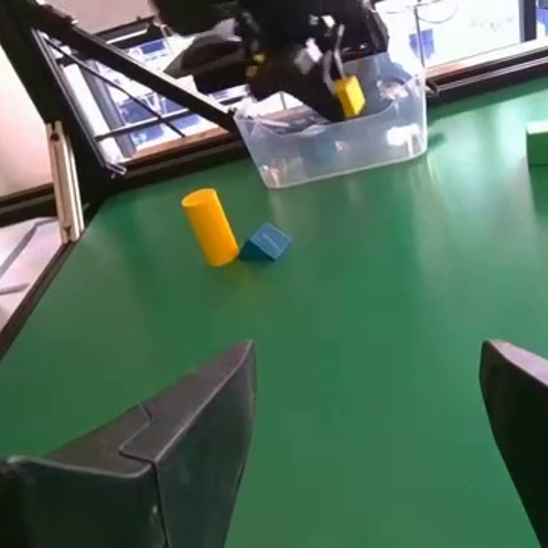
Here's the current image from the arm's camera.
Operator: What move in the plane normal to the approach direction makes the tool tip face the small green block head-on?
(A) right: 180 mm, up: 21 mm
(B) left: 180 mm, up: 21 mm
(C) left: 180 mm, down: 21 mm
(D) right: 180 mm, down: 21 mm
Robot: (A) right: 180 mm, up: 21 mm
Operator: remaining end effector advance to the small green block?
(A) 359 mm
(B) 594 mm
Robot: (A) 359 mm
